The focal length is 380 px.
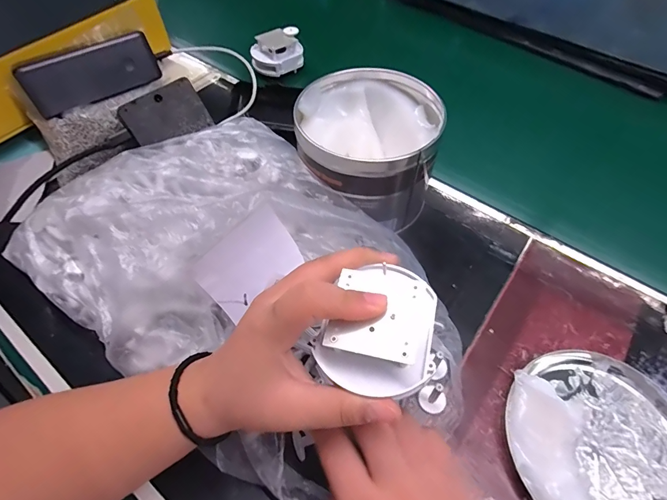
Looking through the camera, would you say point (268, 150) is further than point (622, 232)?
No

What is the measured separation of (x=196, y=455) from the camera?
0.849 ft

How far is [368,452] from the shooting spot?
0.663 ft

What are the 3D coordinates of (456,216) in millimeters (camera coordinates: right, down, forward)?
(124, -34, 381)

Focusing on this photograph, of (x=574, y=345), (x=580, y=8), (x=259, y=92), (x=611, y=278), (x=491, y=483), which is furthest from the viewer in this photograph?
(x=580, y=8)

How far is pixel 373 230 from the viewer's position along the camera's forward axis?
28.0 cm

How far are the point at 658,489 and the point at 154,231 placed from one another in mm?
386

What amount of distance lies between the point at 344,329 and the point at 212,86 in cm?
46.8

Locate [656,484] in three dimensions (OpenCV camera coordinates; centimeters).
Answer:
(21.5, 15.7, 25.1)

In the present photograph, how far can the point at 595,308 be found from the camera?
1.066 feet

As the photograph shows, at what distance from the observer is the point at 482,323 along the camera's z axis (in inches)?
12.43

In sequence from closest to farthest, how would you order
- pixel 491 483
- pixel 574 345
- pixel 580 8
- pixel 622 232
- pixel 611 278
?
pixel 491 483
pixel 574 345
pixel 611 278
pixel 580 8
pixel 622 232

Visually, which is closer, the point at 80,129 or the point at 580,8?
the point at 80,129

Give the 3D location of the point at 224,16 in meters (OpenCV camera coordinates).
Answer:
(-0.370, -0.790, 1.275)

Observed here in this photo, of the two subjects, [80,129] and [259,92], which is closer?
[80,129]

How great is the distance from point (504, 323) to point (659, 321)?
13.1cm

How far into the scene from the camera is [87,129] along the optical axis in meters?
0.384

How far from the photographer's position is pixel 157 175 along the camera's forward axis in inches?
12.81

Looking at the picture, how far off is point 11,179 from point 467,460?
0.513 metres

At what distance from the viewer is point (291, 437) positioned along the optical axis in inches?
10.28

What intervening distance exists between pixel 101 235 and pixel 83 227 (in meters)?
0.021

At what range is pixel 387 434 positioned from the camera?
20.4 cm

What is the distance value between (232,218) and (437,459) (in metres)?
0.194
